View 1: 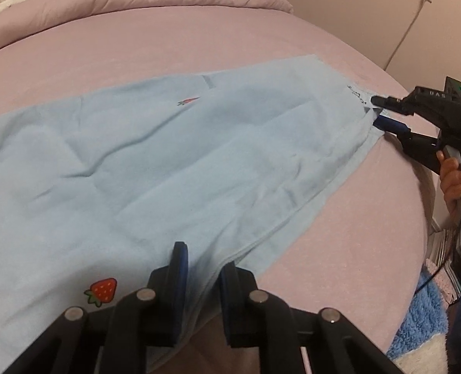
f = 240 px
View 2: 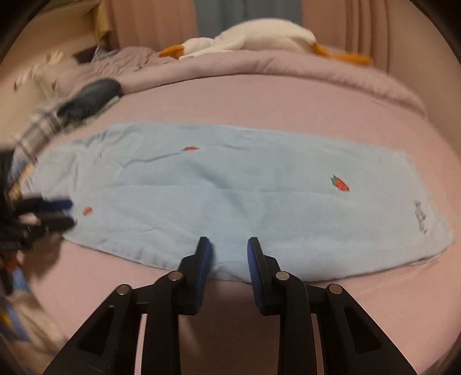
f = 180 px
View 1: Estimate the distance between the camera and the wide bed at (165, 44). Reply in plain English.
It's 25.5 cm away.

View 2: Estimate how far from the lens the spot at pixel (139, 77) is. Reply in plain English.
Around 47.5 cm.

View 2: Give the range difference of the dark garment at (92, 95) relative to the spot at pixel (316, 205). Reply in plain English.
It's 24.1 cm farther away.

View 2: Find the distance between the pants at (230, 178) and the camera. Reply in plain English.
Approximately 17.0 cm.

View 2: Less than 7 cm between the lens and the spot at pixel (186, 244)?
No.

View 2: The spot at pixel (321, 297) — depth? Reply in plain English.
6.7 cm from the camera.

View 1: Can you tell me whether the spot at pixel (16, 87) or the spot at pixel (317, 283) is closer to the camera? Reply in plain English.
The spot at pixel (317, 283) is the nearer one.

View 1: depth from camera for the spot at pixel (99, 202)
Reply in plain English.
The spot at pixel (99, 202) sits about 10.9 cm away.

